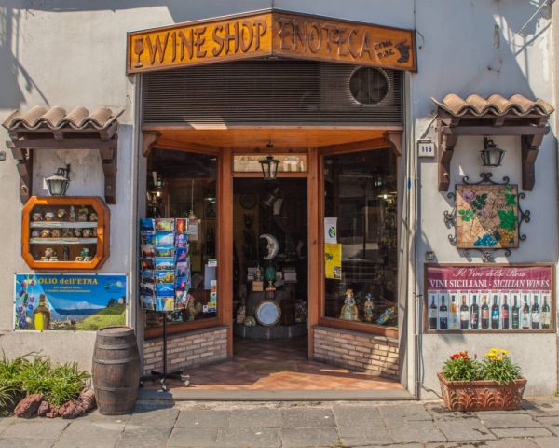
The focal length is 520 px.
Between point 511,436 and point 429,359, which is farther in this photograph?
point 429,359

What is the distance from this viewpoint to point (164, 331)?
6.70m

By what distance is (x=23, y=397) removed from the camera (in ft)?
19.5

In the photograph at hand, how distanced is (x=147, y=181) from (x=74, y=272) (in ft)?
4.95

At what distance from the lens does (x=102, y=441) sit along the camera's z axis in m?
5.20

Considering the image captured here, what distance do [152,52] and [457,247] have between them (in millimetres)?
4527

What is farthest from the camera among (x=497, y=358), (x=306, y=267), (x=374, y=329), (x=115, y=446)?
(x=306, y=267)

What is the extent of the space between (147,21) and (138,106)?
1094mm

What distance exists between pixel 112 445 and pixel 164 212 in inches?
129

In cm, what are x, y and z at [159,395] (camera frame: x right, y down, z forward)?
(-145, 207, 630)

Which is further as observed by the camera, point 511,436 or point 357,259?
point 357,259

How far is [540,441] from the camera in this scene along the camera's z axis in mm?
5199

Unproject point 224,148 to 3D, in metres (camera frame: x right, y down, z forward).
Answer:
(-0.84, -1.16, 8.02)

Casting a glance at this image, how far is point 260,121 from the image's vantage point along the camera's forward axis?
6.60 meters

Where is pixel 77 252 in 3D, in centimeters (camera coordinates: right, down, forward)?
(-257, 36, 662)

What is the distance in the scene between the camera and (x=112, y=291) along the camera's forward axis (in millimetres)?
6543

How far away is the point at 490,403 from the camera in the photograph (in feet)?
19.5

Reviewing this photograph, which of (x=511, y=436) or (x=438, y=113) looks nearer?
(x=511, y=436)

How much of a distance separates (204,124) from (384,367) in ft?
13.2

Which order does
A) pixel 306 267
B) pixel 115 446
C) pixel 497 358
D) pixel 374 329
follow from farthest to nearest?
pixel 306 267
pixel 374 329
pixel 497 358
pixel 115 446

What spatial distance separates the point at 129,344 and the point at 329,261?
3249mm

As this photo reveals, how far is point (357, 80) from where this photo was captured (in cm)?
672

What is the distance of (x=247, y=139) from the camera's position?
7.47 metres
